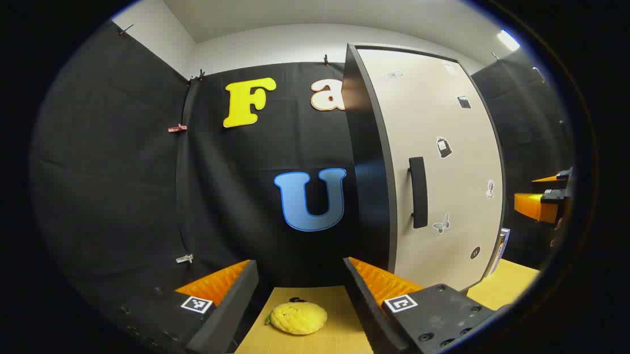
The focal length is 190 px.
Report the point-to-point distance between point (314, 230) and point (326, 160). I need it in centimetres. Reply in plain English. roughly 36.5cm
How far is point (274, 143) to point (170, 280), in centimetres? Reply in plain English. 86.6cm or so.
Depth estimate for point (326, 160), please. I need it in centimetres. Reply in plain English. Point (326, 160) sits about 82.0cm away.
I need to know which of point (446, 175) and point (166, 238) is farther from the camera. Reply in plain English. Point (166, 238), I'd say.
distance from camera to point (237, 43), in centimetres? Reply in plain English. Close to 83.6cm.
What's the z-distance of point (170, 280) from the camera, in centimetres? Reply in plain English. Close to 45.6cm.
